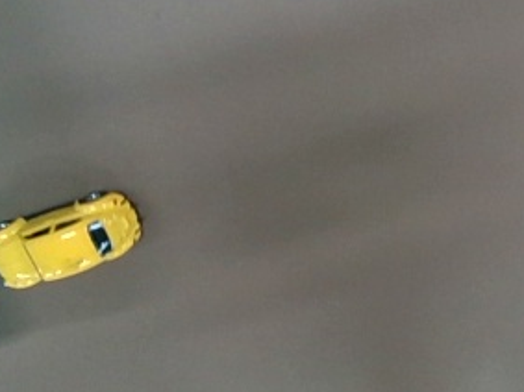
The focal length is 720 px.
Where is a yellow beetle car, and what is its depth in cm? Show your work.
Location: (56, 243)
Opposite edges: (54, 208), (75, 273)
Size in pixels = √((75 - 54)² + (273 - 208)²) = 68 px
Actual size ≈ 4.7 cm
Distance from the camera = focal length · actual size / size in pixels = 720 · 4.7 / 68 = 49.8 cm
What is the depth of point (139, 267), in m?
0.530
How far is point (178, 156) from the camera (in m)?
0.500
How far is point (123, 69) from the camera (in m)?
0.474
